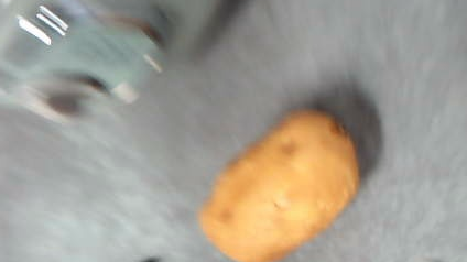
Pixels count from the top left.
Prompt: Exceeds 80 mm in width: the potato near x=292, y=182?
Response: No

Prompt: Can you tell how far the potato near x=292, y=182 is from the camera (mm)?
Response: 233 mm from the camera.

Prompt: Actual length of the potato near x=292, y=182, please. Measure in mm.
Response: 89 mm end to end.

